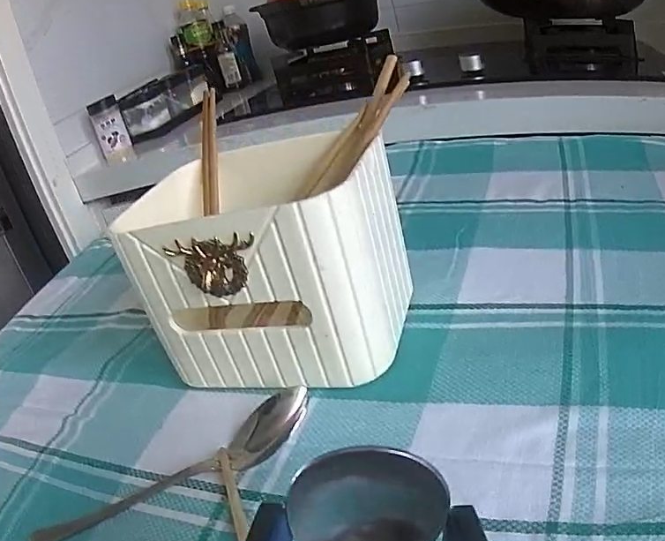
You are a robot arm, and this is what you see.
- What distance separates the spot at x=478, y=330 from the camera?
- approximately 34.6 cm
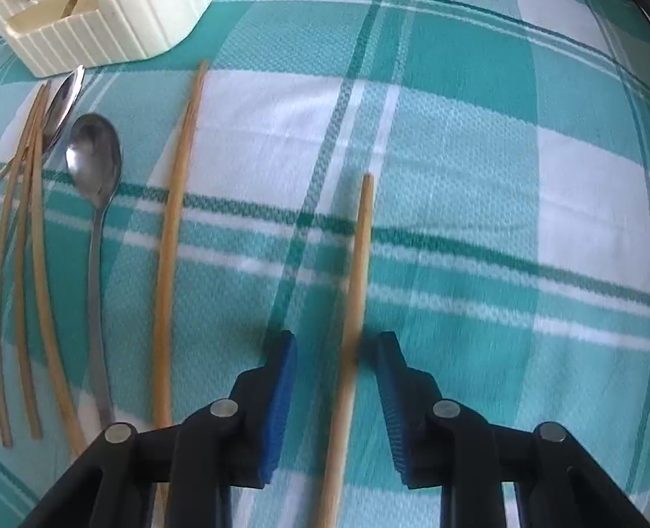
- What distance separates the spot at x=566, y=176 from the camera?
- approximately 13.9 cm
